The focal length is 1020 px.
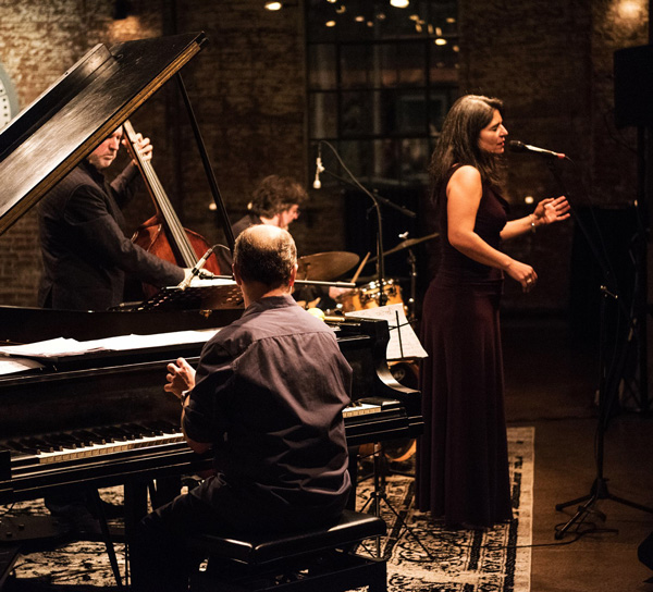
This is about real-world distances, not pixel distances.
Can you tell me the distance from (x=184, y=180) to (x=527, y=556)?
28.7 feet

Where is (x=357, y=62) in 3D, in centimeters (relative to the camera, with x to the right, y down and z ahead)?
(37, -281, 1232)

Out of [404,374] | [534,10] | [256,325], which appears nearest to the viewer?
[256,325]

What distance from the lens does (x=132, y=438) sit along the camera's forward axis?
2900mm

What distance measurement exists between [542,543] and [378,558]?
1713 mm

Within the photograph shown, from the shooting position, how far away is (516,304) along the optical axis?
1202cm

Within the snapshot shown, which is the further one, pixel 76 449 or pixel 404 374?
pixel 404 374

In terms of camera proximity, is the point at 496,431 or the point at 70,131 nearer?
the point at 70,131

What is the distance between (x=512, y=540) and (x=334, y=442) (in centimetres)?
192

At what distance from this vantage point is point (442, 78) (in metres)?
12.2

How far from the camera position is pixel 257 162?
12.2 metres

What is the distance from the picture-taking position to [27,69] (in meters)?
10.6

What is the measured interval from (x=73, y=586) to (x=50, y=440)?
129 centimetres

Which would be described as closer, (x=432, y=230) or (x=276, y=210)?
(x=276, y=210)

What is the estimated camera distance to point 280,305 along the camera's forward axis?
105 inches

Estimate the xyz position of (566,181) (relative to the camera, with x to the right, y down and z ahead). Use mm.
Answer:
(2777, -1329, 11844)

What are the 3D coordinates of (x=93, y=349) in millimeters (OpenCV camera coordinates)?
(-671, 155, 2943)

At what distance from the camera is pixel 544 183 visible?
11.9 m

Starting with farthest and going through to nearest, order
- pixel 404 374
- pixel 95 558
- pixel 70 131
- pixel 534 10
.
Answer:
pixel 534 10 > pixel 404 374 > pixel 95 558 > pixel 70 131

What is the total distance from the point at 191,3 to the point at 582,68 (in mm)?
4591

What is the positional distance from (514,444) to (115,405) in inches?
146

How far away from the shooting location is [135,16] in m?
11.0

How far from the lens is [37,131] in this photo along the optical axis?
3314mm
